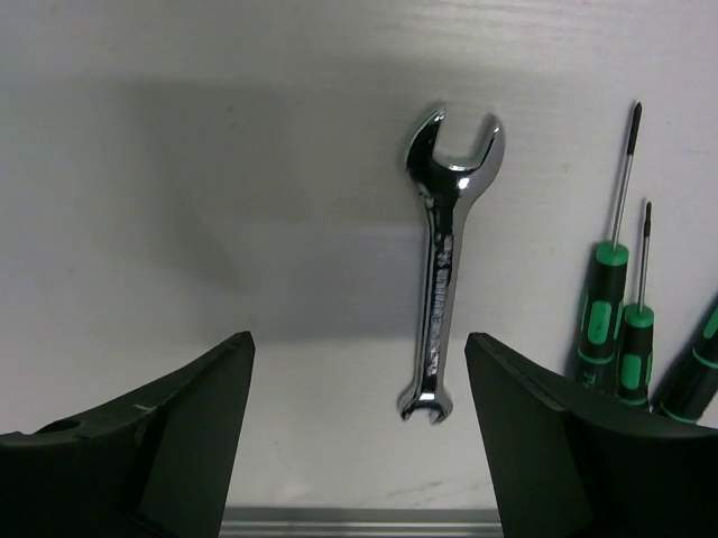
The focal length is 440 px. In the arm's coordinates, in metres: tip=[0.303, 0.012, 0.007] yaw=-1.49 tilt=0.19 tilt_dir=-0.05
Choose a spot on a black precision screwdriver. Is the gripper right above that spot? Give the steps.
Black precision screwdriver: pixel (597, 350)
Where the gripper would land: (357, 301)
Error right in the image ≈ 0.092 m
Error up in the image ≈ -0.019 m
Image right, in the arm's axes = (cos(yaw), sin(yaw)) = (cos(-1.49), sin(-1.49)) = (0.081, -0.997)
Image up, in the arm's axes = (-sin(yaw), cos(yaw)) = (0.997, 0.081)
Move = error right × image right + error up × image up = 0.092 × (0.081, -0.997) + (-0.019) × (0.997, 0.081) = (-0.011, -0.093) m
Goal = tip + move = (0.303, 0.012) + (-0.011, -0.093) = (0.292, -0.081) m
Length of the move = √((-0.011)² + (-0.093)²) = 0.094 m
Lined up (within 0.02 m)? 0.094 ≥ 0.02, so no
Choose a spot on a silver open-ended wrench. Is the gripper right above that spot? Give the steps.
Silver open-ended wrench: pixel (450, 184)
Where the gripper would land: (357, 301)
Error right in the image ≈ 0.028 m
Error up in the image ≈ 0.049 m
Image right, in the arm's axes = (cos(yaw), sin(yaw)) = (cos(-1.49), sin(-1.49)) = (0.081, -0.997)
Image up, in the arm's axes = (-sin(yaw), cos(yaw)) = (0.997, 0.081)
Move = error right × image right + error up × image up = 0.028 × (0.081, -0.997) + 0.049 × (0.997, 0.081) = (0.051, -0.024) m
Goal = tip + move = (0.303, 0.012) + (0.051, -0.024) = (0.354, -0.012) m
Length of the move = √(0.051² + (-0.024)²) = 0.056 m
Lined up (within 0.02 m)? 0.056 ≥ 0.02, so no
